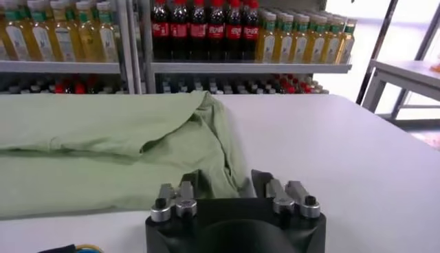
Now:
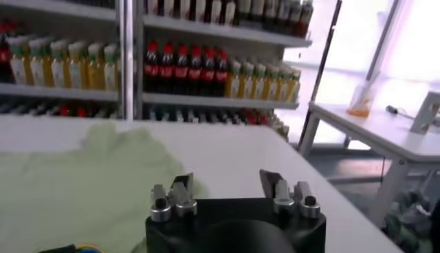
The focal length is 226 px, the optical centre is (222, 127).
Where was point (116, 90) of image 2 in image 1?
[118, 59]
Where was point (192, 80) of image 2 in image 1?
[213, 40]
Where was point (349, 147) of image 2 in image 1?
[398, 118]
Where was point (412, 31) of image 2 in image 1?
out of view
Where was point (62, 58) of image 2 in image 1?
[45, 21]
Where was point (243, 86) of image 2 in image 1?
[280, 46]
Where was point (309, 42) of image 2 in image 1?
out of view
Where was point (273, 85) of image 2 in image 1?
[319, 42]
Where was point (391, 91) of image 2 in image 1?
out of view
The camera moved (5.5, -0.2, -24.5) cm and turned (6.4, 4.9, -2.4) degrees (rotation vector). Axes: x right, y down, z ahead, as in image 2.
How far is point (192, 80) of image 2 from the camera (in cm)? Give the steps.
Same point in image 1: (213, 40)
Lens distortion: small
Without the rotation = (213, 40) rotated by (-6.4, -4.9, 2.4) degrees = (197, 67)
Disparity in y = 67 − 80 = -13 px
Pixels from centre = 67 − 127 = -60 px
Depth = (focal length × move down − pixels from centre × move ahead) ÷ disparity = (226 × (-0.2) − (-60) × (-24.5)) ÷ (-13) = (-45.2 − 1470) ÷ (-13) = -1515.2 ÷ (-13) = 116.6 cm
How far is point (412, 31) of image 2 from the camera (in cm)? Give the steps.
Same point in image 1: out of view, so can't triangulate
Estimated depth ≈ 207.6 cm
